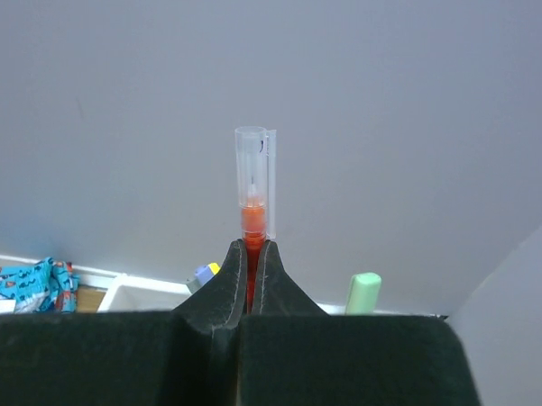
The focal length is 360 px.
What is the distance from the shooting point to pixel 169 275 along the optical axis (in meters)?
0.599

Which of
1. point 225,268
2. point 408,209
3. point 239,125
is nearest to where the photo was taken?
point 225,268

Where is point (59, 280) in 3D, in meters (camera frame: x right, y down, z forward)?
(-0.341, 0.125, 0.567)

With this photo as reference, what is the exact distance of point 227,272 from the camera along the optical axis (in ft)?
0.355

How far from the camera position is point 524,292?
0.429 metres

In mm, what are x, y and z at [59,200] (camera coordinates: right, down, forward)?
(-298, -4, 495)

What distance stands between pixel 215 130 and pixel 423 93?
0.209 metres

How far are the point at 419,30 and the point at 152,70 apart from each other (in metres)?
0.242

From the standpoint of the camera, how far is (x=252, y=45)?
1.022ft

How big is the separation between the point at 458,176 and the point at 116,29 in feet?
1.224

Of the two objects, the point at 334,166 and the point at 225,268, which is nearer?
the point at 225,268

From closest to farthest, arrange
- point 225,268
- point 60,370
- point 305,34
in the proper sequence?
point 60,370 < point 225,268 < point 305,34

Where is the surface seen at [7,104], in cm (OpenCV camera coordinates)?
(-29.4, -11.0, 39.0)

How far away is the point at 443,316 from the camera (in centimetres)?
59.2

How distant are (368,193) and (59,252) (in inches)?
20.19

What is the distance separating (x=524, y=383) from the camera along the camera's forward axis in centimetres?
41.1

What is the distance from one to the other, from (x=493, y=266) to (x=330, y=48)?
0.383 meters

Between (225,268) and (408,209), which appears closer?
(225,268)

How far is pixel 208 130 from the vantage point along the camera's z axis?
15.00 inches

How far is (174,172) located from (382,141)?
9.57 inches

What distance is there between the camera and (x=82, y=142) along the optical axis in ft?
1.362

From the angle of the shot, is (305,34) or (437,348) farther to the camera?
(305,34)

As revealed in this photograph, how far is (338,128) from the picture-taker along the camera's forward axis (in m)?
0.360
